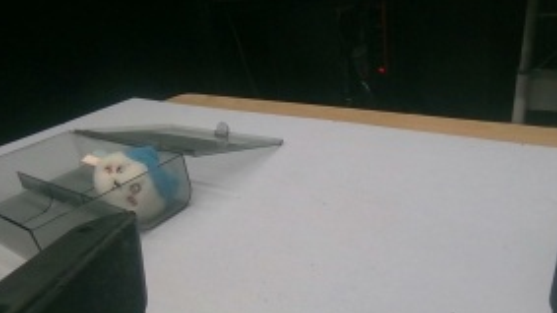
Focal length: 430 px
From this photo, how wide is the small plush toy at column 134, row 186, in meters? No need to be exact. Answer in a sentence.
The physical width of the small plush toy at column 134, row 186 comes out to 0.06 m.
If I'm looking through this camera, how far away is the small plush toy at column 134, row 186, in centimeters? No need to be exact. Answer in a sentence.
From the lens, the small plush toy at column 134, row 186 is about 31 cm away.
